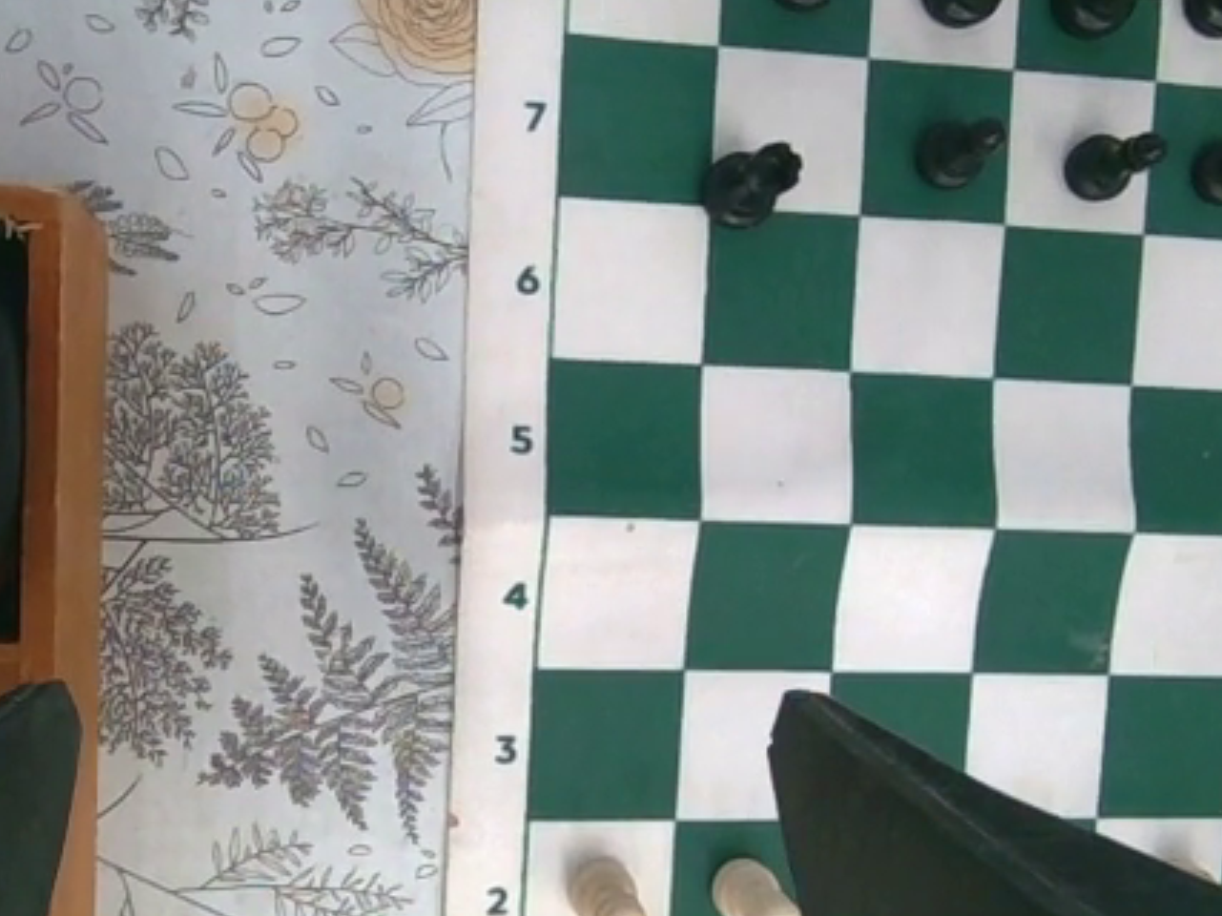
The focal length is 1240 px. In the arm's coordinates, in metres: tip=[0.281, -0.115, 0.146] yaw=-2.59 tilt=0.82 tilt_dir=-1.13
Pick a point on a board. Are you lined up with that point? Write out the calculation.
Board: at (1143, 482)
Going straight down, the gripper lands at: (364, 606)
Gap right in the image ≈ 0.194 m
Gap up in the image ≈ 0.030 m
Image right, in the arm's axes = (cos(yaw), sin(yaw)) = (cos(-2.59), sin(-2.59)) = (-0.852, -0.524)
Image up, in the arm's axes = (-sin(yaw), cos(yaw)) = (0.524, -0.852)
Move = gap right × image right + gap up × image up = 0.194 × (-0.852, -0.524) + 0.030 × (0.524, -0.852) = (-0.150, -0.127) m
New position = tip + move = (0.281, -0.115) + (-0.150, -0.127) = (0.131, -0.242) m
Distance to move = √((-0.150)² + (-0.127)²) = 0.197 m
Lined up (within 0.02 m)? 0.197 ≥ 0.02, so no
